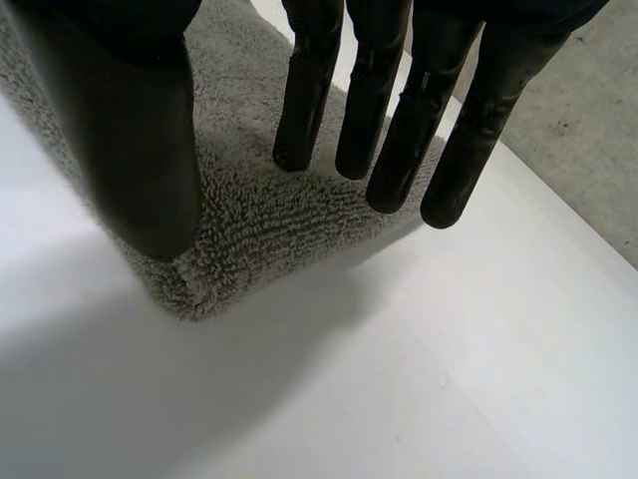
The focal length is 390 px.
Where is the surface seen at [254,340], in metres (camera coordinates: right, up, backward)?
(-0.023, -0.039, -0.147)

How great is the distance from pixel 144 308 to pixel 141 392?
0.028m

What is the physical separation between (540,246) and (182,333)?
0.385 m

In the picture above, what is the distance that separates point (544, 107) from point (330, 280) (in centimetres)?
57.8

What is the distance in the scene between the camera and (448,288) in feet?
0.777

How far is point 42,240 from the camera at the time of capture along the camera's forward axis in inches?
5.10

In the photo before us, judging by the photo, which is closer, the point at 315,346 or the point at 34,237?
the point at 34,237

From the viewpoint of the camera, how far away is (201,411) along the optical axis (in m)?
0.124

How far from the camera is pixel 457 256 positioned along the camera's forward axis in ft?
0.898

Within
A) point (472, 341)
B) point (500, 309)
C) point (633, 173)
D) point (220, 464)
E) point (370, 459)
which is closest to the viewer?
point (220, 464)

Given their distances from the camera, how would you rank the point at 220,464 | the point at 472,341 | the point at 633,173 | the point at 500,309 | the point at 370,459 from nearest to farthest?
the point at 220,464
the point at 370,459
the point at 472,341
the point at 500,309
the point at 633,173

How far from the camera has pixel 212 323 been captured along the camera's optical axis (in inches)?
5.61

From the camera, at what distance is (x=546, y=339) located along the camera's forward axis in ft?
0.890

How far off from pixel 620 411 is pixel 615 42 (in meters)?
0.509

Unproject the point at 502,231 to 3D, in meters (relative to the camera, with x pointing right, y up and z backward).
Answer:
(0.176, 0.005, -0.368)

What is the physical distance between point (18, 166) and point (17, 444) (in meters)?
0.095

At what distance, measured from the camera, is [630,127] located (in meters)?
0.543

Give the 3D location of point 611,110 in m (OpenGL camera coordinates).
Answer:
(0.419, 0.178, -0.550)

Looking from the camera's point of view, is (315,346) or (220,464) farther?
(315,346)

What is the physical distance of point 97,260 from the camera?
0.135m

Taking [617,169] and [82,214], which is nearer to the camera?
[82,214]

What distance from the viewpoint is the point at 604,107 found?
0.554 metres

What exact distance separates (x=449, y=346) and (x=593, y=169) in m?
0.533
